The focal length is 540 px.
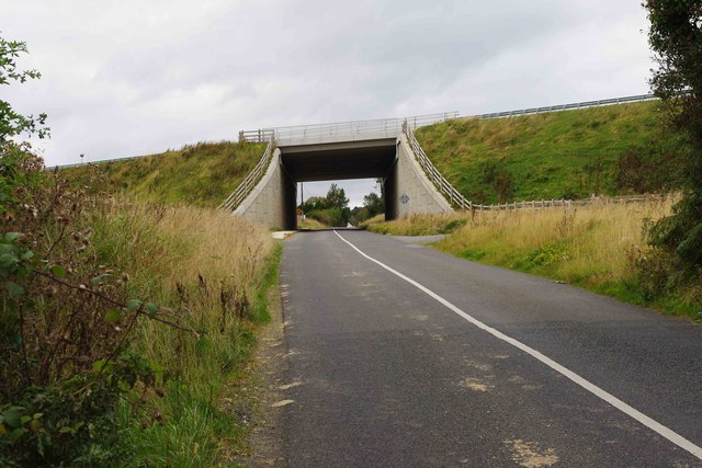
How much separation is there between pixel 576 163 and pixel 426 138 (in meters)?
15.6

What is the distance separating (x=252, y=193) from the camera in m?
40.2

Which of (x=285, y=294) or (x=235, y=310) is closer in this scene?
(x=235, y=310)

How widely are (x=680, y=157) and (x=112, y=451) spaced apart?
31.8ft

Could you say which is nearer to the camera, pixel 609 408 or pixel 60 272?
pixel 60 272

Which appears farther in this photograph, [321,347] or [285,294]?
[285,294]

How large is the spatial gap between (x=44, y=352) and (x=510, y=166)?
4144cm

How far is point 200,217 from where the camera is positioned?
1384 centimetres

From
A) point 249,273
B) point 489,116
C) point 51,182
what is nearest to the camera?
point 51,182

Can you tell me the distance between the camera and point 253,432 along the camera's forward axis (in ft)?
14.7

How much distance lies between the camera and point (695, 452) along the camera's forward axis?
381 cm

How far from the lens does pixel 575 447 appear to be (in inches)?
156

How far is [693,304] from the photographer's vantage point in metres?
8.33

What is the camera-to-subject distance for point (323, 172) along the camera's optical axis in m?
61.8

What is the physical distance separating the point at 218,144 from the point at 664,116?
158 feet

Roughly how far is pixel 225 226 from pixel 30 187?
10.5m

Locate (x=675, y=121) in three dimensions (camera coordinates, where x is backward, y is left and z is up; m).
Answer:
(-8.91, -5.39, 1.88)

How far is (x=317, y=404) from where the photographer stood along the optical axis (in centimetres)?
501

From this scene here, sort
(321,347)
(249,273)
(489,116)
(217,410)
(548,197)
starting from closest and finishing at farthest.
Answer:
(217,410) < (321,347) < (249,273) < (548,197) < (489,116)

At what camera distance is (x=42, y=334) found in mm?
3496

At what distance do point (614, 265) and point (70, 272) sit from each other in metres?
10.4

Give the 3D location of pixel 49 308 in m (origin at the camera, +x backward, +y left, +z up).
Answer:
(-4.18, 2.35, -0.58)

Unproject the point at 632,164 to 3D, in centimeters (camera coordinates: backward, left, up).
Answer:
(-3475, -1825, 448)
